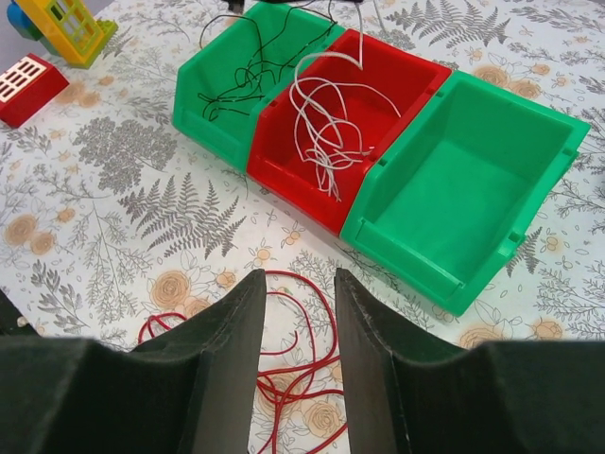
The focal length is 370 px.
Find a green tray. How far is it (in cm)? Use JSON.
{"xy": [444, 210], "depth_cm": 36.0}
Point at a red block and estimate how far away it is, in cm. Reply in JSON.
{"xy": [32, 82], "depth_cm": 49.9}
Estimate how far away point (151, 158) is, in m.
0.447
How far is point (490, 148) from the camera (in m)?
0.363
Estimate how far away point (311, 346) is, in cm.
32.4
